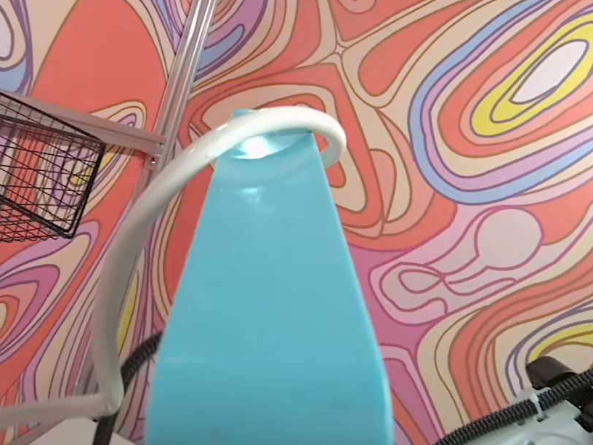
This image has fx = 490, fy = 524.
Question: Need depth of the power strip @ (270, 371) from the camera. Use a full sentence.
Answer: The power strip @ (270, 371) sits 2.7 inches from the camera.

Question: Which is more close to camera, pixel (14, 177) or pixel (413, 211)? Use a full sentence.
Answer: In this photo, of pixel (14, 177) and pixel (413, 211), the one closer to the camera is pixel (14, 177).

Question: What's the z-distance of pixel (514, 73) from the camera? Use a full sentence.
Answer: Pixel (514, 73) sits 29.1 inches from the camera.

